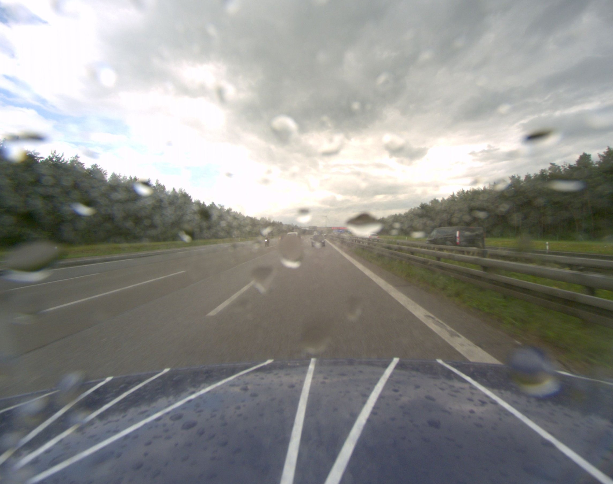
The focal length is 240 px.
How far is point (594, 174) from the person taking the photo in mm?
36694

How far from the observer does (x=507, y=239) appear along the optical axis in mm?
11898

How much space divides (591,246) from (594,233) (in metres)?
16.3

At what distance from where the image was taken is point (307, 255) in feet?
58.2

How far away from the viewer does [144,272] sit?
459 inches

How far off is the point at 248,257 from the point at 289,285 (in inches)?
409

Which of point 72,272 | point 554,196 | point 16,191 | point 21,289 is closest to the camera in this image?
point 21,289

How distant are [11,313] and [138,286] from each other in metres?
2.83

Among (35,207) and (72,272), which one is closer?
(72,272)

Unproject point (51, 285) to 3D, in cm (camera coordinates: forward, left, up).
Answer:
(912, 916, -157)

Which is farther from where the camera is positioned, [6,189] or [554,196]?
[554,196]

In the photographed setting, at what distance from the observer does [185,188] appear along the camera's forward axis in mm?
73081

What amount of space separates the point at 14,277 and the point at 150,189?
5643cm

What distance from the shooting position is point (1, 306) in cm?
638

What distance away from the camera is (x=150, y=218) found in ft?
167

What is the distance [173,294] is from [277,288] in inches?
116

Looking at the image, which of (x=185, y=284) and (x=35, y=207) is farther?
(x=35, y=207)

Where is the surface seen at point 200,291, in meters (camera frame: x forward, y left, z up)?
(7.40, 3.13, -1.45)

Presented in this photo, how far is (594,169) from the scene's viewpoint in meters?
37.8

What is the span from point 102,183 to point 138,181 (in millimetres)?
10572

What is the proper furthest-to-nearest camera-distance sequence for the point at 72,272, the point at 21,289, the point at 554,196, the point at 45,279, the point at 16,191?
1. the point at 554,196
2. the point at 16,191
3. the point at 72,272
4. the point at 45,279
5. the point at 21,289

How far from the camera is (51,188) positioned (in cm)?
3120

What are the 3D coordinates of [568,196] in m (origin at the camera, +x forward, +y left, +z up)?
(41.14, -45.87, 7.87)
